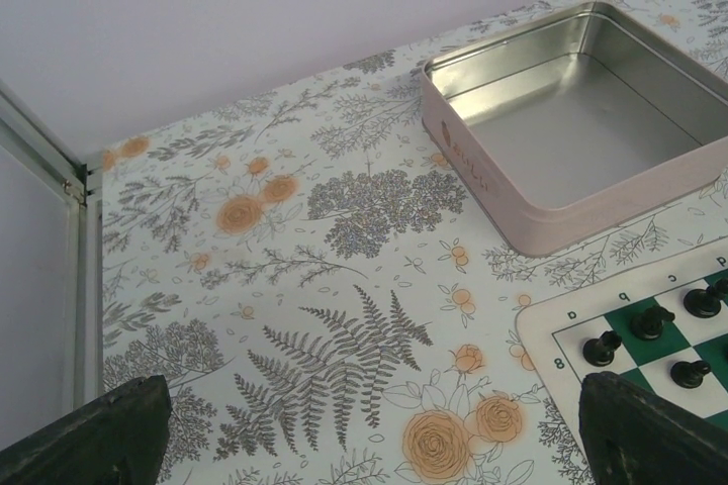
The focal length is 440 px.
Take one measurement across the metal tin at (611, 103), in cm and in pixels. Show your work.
Actual size: about 19.4 cm
Edges: (457, 171), (701, 64)
Size in pixels = sqrt((701 - 457)^2 + (171 - 64)^2) = 266 px
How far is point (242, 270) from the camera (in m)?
0.344
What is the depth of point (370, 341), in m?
0.299
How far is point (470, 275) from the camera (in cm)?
31.6
